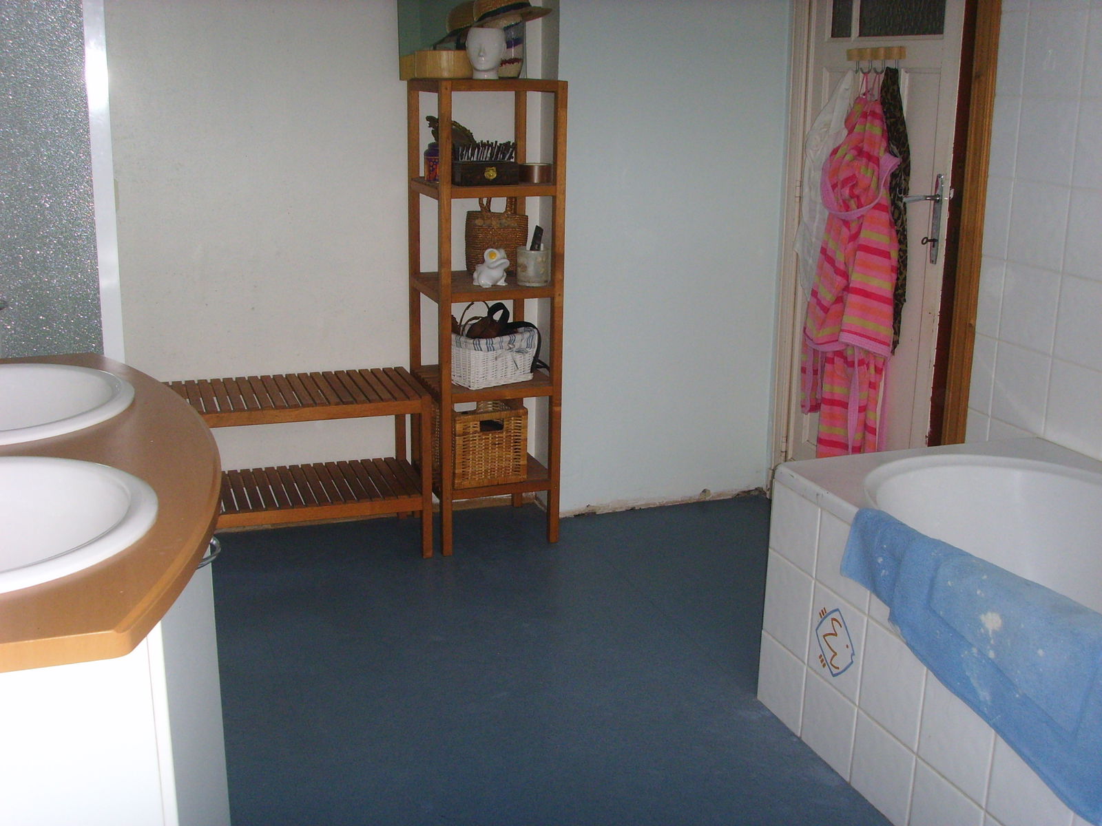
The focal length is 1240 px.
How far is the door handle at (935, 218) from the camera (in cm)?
335.8
